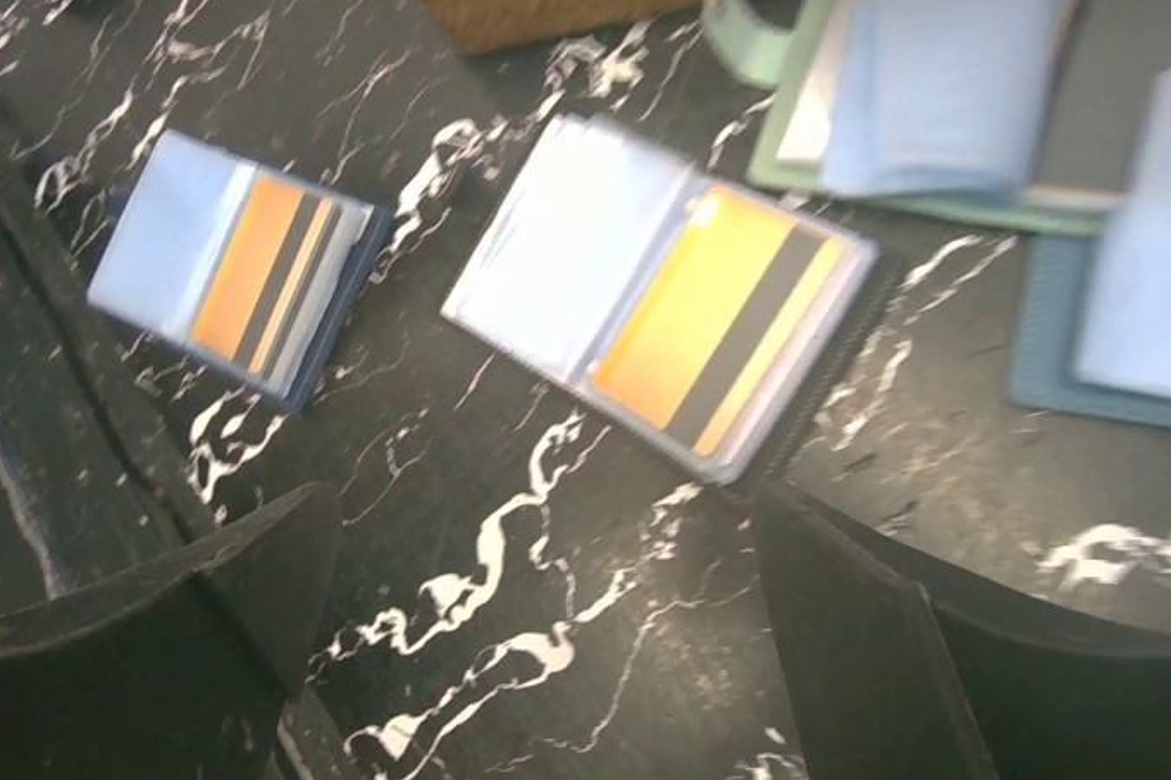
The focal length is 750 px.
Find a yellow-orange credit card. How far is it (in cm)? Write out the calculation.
Pixel: (682, 369)
Edges: (649, 423), (781, 213)
Size in pixels = √((781 − 649)² + (423 − 213)²) = 248 px
Actual size ≈ 8.7 cm
Depth = focal length × actual size ÷ size in pixels = 750 × 8.7 ÷ 248 = 26.3 cm
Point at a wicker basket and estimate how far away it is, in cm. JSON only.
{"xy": [514, 23], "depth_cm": 30.7}
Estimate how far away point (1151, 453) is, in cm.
22.4
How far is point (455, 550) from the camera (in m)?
0.31
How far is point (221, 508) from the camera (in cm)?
35.4
